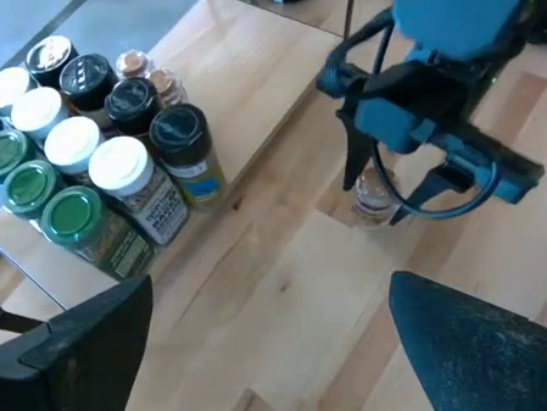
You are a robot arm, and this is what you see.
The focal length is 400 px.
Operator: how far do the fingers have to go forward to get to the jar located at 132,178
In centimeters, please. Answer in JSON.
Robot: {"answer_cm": 17.2}
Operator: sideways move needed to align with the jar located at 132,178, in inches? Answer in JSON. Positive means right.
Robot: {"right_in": -3.1}
